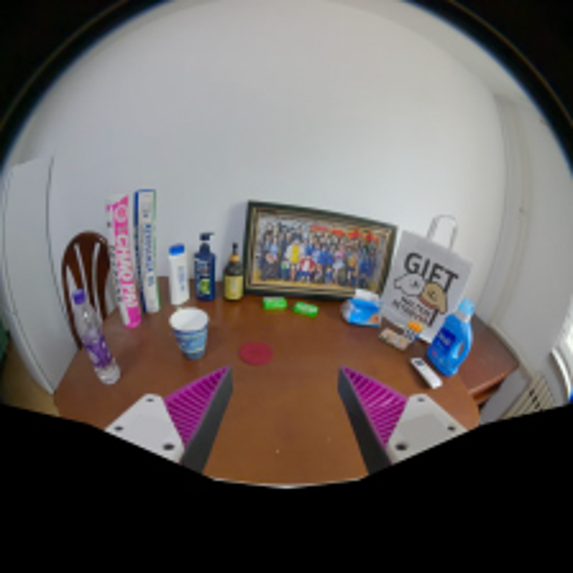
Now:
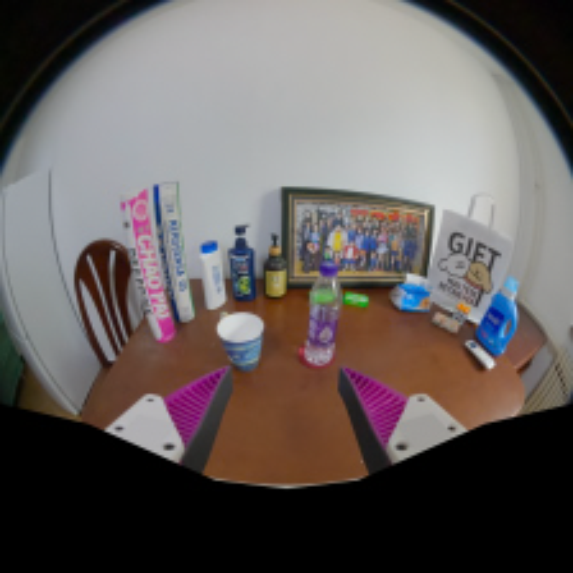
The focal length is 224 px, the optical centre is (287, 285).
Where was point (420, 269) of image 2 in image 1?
[377, 286]
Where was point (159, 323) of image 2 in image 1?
[128, 311]
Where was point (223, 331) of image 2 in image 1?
[176, 321]
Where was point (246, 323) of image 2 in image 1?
[196, 317]
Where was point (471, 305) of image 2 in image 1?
[425, 324]
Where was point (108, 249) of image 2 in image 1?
[94, 241]
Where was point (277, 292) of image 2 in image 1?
[234, 296]
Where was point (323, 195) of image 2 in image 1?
[285, 211]
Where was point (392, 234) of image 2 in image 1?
[350, 250]
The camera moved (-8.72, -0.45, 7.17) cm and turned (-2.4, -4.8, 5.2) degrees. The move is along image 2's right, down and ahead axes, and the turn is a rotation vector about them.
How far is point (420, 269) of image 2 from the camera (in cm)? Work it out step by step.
In image 1: (377, 286)
Lens distortion: too large to triangulate
Depth ≈ 80.4 cm
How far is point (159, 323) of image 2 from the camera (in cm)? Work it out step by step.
In image 1: (128, 311)
Lens distortion: too large to triangulate
Depth ≈ 48.7 cm
